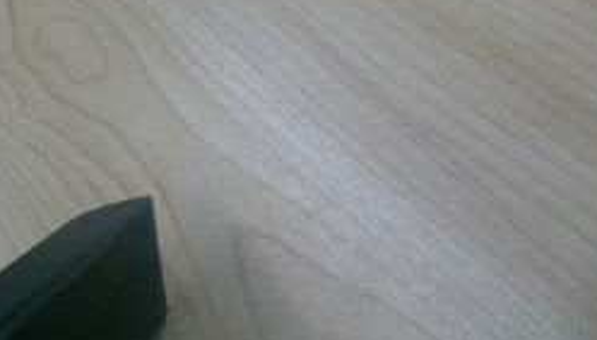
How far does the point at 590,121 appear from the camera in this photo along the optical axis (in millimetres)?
125

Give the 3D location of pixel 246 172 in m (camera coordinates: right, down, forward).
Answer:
(-0.013, 0.001, 0.138)

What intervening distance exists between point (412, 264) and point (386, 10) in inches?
2.96

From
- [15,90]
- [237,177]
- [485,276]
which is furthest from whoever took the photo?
[15,90]

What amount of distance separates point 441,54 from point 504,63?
17 millimetres

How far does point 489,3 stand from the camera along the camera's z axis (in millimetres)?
146

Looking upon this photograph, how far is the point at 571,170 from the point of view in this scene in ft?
0.39

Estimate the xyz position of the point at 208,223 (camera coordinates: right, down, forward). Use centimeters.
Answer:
(-2.2, 1.3, 13.4)

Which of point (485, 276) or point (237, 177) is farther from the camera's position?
point (237, 177)

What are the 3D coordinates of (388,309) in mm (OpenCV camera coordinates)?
(21, 32, 117)

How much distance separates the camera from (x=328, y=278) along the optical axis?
0.12 metres

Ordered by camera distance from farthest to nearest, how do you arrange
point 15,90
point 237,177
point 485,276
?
1. point 15,90
2. point 237,177
3. point 485,276

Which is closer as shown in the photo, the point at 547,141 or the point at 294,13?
the point at 547,141

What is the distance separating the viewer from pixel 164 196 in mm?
140

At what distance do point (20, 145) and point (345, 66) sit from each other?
9.2 cm

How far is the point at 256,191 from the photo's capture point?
0.14m

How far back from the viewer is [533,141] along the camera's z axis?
12.6cm

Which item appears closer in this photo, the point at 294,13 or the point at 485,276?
the point at 485,276

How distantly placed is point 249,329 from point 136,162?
0.06 meters

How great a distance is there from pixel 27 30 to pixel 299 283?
119 mm

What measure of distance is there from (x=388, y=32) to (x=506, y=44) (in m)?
0.03

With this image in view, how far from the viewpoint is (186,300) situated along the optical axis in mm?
127

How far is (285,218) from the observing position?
0.428ft
